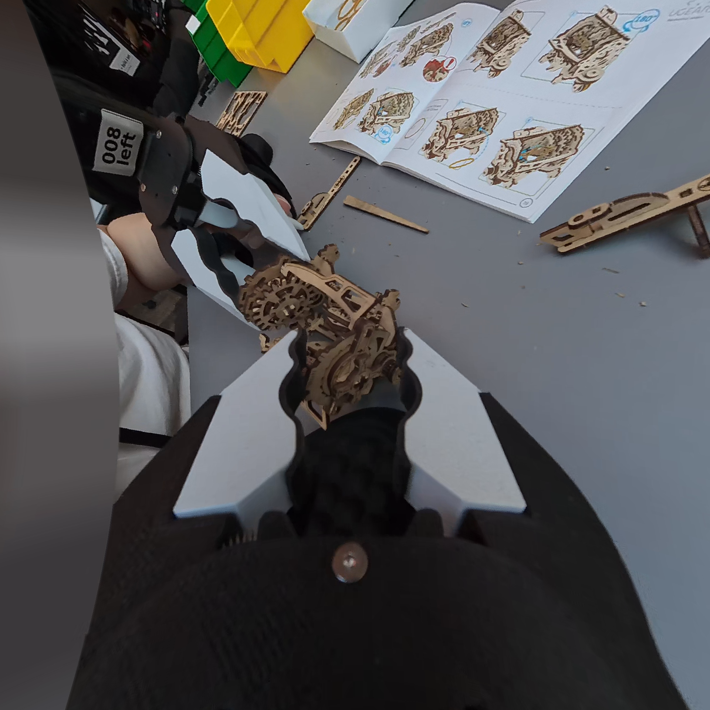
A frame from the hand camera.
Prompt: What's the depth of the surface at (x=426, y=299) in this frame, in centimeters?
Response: 18.8 cm.

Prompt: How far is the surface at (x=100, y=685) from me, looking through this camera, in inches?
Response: 1.5 in.

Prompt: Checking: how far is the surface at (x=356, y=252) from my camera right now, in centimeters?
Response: 24.0 cm.

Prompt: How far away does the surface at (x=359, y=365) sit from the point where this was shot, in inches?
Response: 5.6 in.

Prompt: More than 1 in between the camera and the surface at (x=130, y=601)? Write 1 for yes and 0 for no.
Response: 1

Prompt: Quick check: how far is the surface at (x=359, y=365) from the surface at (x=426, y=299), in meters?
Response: 0.075 m.

